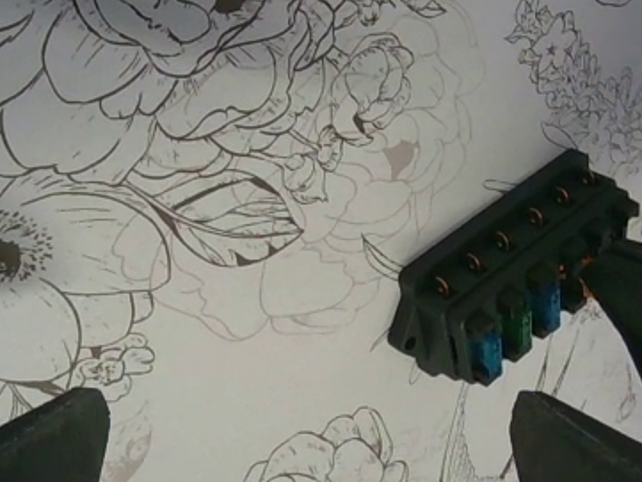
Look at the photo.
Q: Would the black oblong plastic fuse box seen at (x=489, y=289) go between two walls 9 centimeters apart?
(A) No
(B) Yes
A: (B)
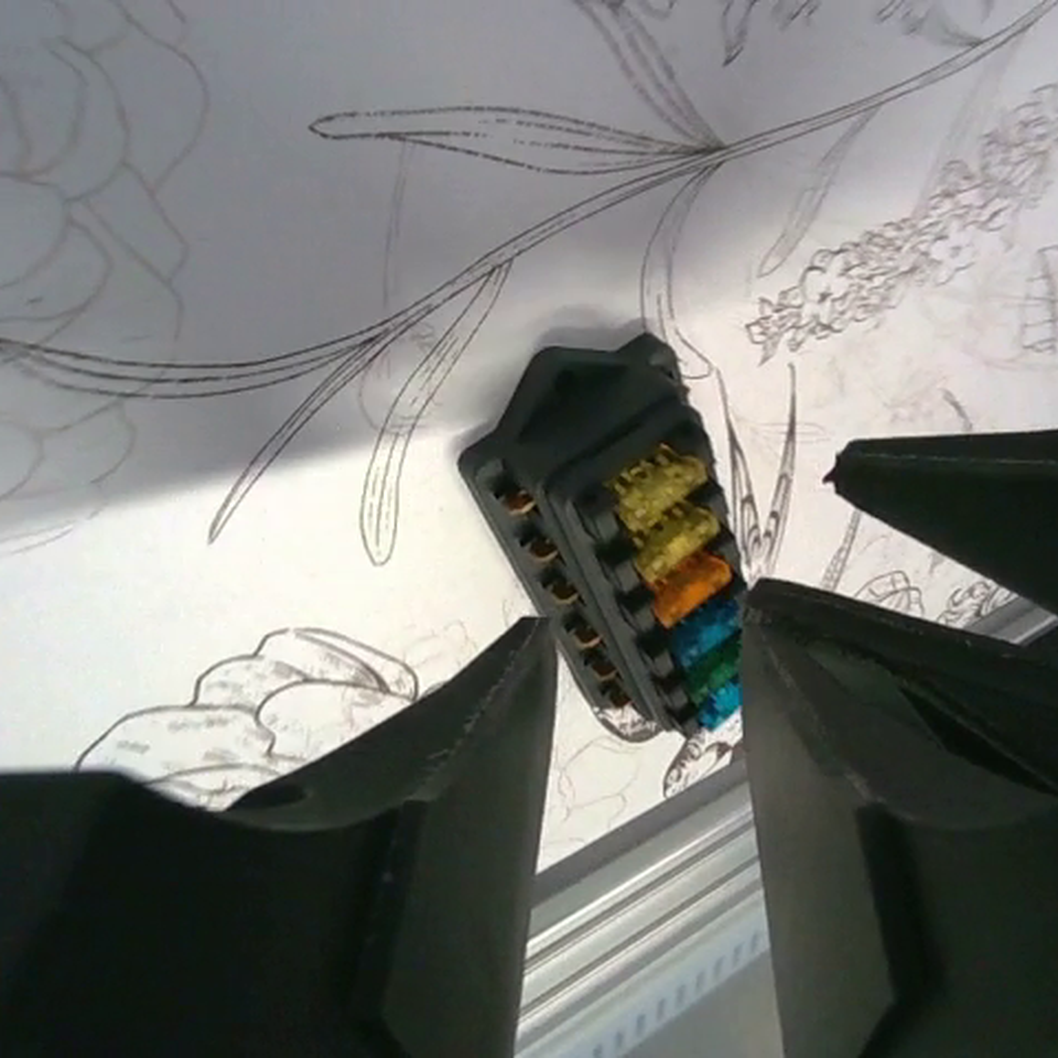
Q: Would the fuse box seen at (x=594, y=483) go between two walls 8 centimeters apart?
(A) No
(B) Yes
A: (B)
